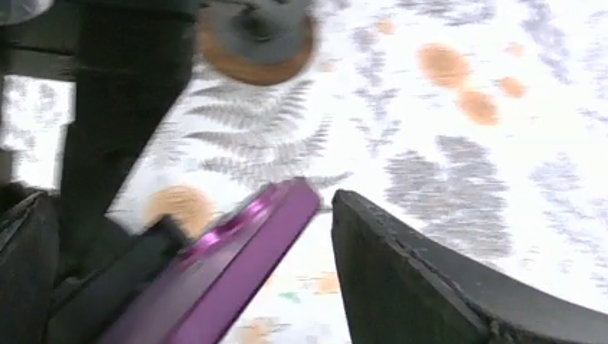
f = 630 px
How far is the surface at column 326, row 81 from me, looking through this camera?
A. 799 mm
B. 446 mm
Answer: B
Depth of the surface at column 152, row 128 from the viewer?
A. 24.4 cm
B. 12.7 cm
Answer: B
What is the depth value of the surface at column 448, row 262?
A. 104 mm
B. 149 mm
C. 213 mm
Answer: A
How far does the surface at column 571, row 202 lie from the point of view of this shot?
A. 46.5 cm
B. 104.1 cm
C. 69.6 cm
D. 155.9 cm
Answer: A
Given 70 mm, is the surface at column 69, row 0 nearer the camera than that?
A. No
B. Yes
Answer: A
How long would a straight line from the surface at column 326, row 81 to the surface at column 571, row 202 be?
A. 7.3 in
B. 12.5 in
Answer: A
